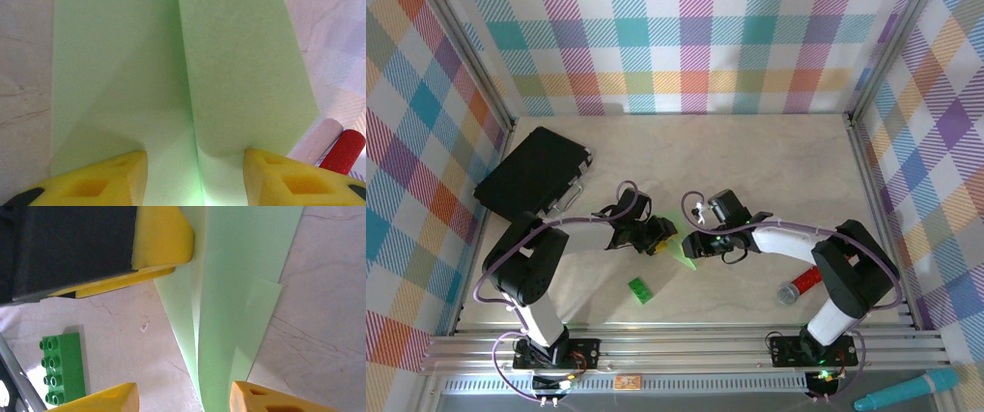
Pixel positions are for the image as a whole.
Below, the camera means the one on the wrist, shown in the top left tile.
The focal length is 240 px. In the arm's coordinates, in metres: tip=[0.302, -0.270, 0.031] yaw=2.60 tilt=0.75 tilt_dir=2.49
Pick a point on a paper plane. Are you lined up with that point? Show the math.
Paper plane: pixel (183, 46)
Spot straight below the gripper: (171, 142)
Offset right in the picture ≈ 0.007 m
Offset up in the picture ≈ 0.043 m
Picture right, in the arm's axes = (cos(yaw), sin(yaw)) = (cos(2.60), sin(2.60)) = (-0.857, 0.516)
Picture up, in the arm's axes = (-sin(yaw), cos(yaw)) = (-0.516, -0.857)
Move = offset right × picture right + offset up × picture up = 0.007 × (-0.857, 0.516) + 0.043 × (-0.516, -0.857) = (-0.028, -0.033) m
New position = tip + move = (0.302, -0.270) + (-0.028, -0.033) = (0.274, -0.303) m
Distance to move = √((-0.028)² + (-0.033)²) = 0.043 m
Lined up (within 0.02 m)? 0.043 ≥ 0.02, so no
